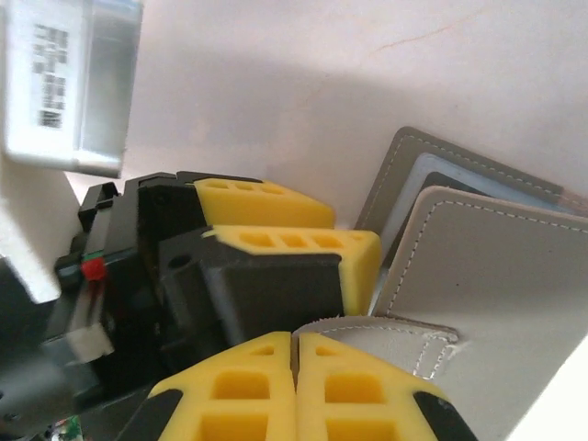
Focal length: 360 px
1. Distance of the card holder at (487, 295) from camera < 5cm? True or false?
False
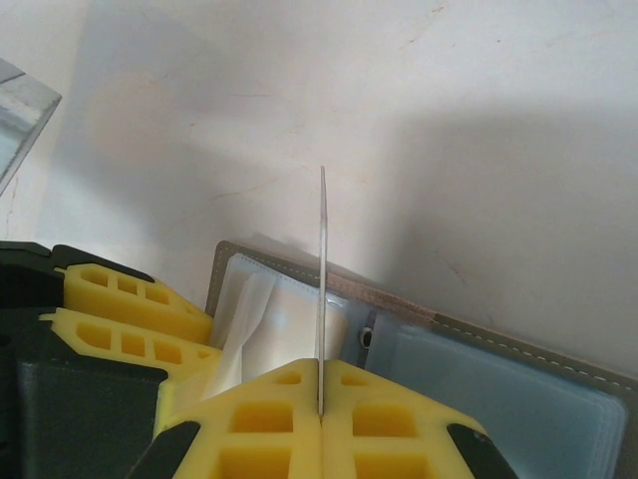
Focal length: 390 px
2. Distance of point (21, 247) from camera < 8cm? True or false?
False
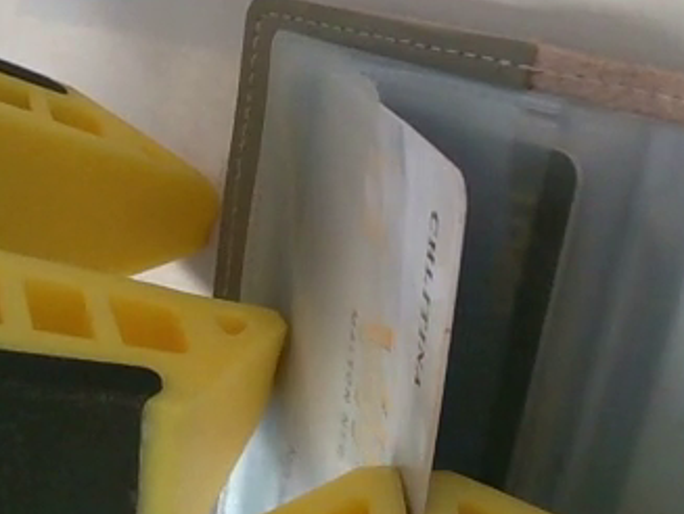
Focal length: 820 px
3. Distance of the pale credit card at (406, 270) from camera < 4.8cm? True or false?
False
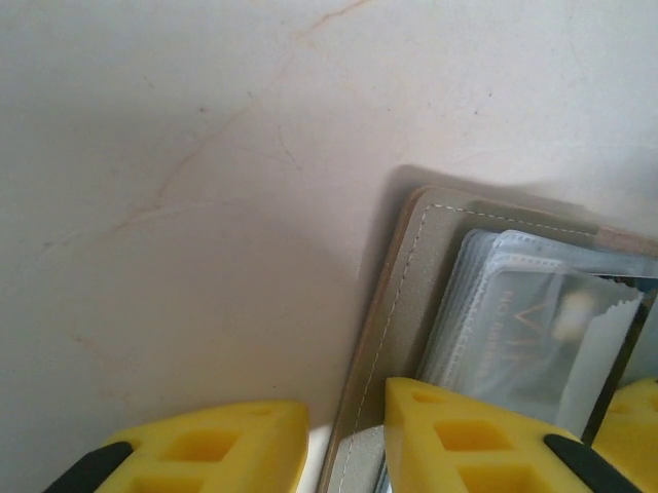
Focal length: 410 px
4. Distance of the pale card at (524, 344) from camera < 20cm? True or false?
True
